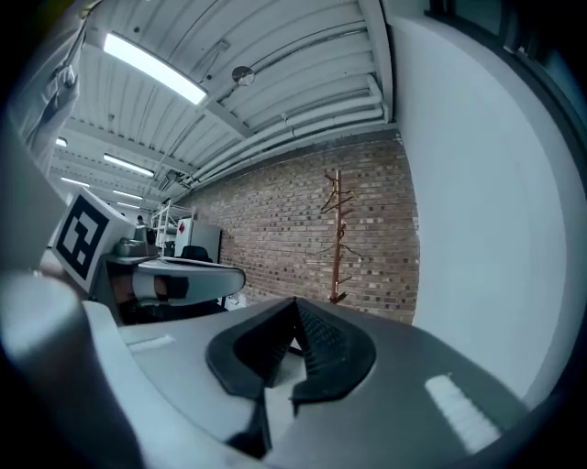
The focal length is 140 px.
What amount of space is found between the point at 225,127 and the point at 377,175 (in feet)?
6.16

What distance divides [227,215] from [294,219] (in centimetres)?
127.4

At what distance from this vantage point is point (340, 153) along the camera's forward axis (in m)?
1.36

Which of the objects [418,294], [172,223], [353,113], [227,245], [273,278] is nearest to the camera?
[418,294]

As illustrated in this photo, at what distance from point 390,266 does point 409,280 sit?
0.21m

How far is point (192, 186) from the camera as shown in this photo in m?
2.69

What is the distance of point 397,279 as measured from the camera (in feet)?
3.20

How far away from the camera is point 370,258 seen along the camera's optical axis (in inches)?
43.74

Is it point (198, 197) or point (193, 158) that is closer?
point (193, 158)

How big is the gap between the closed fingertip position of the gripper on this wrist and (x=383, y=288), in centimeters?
125.8

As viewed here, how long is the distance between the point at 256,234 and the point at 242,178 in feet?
3.43

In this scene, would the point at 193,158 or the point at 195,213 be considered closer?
the point at 193,158

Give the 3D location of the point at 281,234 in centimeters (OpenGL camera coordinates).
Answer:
(-17.2, -1.4, -158.0)

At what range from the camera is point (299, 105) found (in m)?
1.28

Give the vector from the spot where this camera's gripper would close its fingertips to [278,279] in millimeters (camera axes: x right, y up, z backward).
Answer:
(-194, -485, -1414)

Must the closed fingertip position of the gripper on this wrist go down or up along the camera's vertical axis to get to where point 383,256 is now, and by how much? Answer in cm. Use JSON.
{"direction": "down", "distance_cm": 15.4}

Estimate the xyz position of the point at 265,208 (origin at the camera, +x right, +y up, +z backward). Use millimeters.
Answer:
(-395, 317, -1750)

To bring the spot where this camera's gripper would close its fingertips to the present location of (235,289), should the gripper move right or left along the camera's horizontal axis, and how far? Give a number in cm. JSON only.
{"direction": "left", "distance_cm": 5.6}

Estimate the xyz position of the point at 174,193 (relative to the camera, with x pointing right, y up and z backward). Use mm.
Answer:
(-3528, 1139, -3182)

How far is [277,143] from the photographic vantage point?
59.89 inches

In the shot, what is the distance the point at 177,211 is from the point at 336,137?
3501mm

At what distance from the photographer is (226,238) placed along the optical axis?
2071 mm

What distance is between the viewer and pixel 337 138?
1.39 m

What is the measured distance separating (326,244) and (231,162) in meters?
1.86

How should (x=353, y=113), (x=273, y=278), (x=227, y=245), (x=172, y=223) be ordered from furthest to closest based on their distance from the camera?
(x=172, y=223) > (x=227, y=245) > (x=273, y=278) > (x=353, y=113)

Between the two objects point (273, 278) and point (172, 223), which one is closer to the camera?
point (273, 278)

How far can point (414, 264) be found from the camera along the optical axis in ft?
3.04
